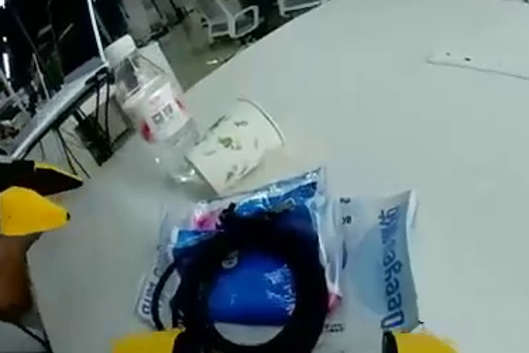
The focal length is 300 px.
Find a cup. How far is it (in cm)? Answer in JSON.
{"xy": [244, 134], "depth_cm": 26.0}
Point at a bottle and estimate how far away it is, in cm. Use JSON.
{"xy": [147, 92], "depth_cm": 25.5}
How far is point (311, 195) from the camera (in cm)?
19.8
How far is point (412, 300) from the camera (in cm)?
13.4
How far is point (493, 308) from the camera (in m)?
0.135
